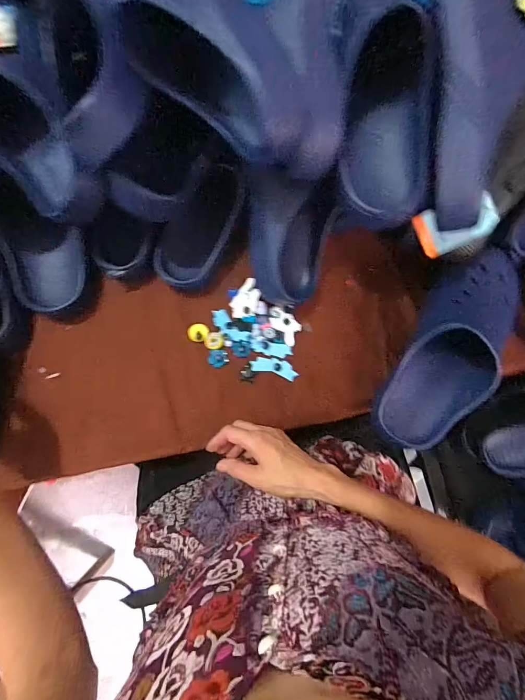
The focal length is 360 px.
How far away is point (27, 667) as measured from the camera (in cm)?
32.9

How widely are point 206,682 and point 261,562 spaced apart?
0.108 metres

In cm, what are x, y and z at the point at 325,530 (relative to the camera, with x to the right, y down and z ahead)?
(5.9, 16.7, 33.6)

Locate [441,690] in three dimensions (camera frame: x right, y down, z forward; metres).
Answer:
(0.087, 0.167, 0.177)

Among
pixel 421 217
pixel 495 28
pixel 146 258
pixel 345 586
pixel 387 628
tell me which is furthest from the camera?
pixel 146 258

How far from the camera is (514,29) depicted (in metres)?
0.296

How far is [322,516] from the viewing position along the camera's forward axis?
0.349 meters

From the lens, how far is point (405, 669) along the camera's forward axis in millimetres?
190

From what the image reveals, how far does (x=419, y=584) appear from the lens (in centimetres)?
25.0

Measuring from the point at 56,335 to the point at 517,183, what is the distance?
584 mm

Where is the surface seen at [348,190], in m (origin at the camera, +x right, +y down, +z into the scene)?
(0.087, -0.162, 0.367)

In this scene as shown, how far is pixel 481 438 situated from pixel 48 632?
686 mm

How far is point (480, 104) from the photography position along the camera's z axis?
313 millimetres

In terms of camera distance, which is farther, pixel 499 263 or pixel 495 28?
pixel 499 263

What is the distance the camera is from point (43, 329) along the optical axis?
19.12 inches

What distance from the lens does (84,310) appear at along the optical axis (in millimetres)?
499

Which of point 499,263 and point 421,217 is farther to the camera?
point 499,263

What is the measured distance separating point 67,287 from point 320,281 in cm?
33.5

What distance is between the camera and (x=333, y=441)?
1.861 ft

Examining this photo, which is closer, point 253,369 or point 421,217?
point 421,217

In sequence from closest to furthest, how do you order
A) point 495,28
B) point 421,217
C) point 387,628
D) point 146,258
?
point 387,628 < point 495,28 < point 421,217 < point 146,258

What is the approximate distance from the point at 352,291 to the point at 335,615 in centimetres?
39.2

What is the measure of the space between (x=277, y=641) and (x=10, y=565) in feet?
0.899
